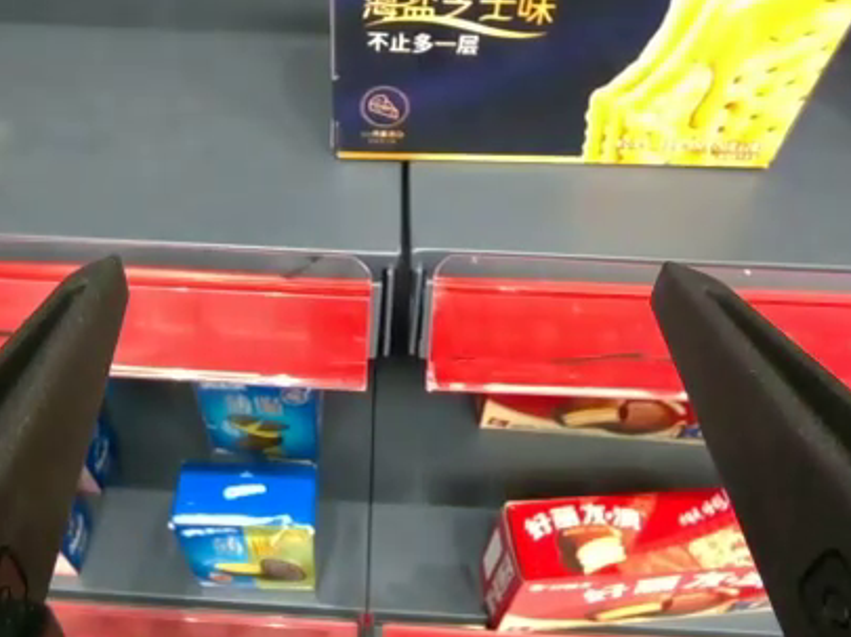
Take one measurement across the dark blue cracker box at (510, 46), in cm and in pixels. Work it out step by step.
True size ≈ 16.5 cm
Opposite edges: (333, 46), (839, 46)
Apparent size = 839 - 333 = 506 px
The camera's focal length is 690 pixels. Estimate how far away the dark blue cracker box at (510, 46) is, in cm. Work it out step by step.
Depth = focal length * true size / apparent size = 690 * 16.5 / 506 = 22.5 cm
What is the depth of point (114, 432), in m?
0.634
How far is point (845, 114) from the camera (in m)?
0.279
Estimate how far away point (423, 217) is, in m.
0.242
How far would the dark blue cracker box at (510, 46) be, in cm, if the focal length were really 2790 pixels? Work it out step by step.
Depth = focal length * true size / apparent size = 2790 * 16.5 / 506 = 91.0 cm
